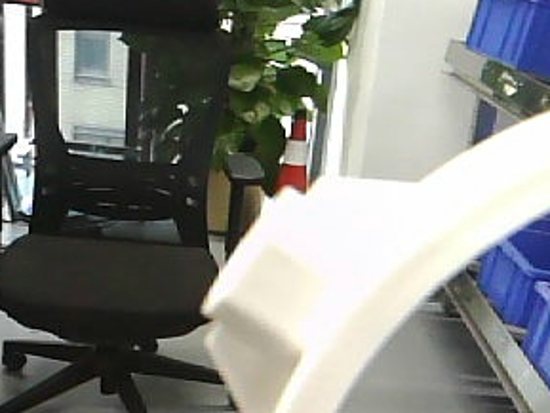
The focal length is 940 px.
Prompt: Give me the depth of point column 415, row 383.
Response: 250.2 cm.

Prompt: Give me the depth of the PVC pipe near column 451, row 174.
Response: 9.4 cm.

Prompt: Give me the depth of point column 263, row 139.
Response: 321.0 cm.

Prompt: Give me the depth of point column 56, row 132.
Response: 222.0 cm.

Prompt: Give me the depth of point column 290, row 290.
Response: 9.4 cm.

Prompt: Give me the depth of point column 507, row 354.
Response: 199.7 cm.

